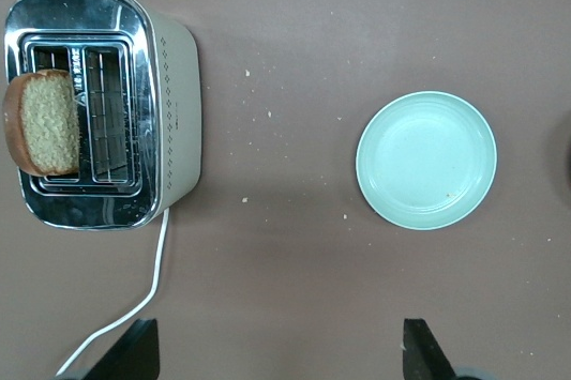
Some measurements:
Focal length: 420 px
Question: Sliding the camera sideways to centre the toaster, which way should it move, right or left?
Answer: left

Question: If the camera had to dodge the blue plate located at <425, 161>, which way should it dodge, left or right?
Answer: left

